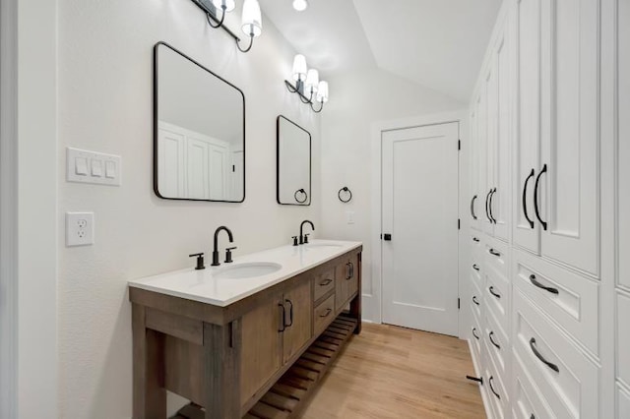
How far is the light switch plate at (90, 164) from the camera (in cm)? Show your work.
Opposite edges: (66, 164), (120, 168)
Actual size ≈ 21.3 cm
Apparent size = √((120 − 66)² + (168 − 164)²) = 54 px
Focal length ≈ 260 px
Depth = focal length × actual size / apparent size = 260 × 21.3 / 54 = 102.6 cm
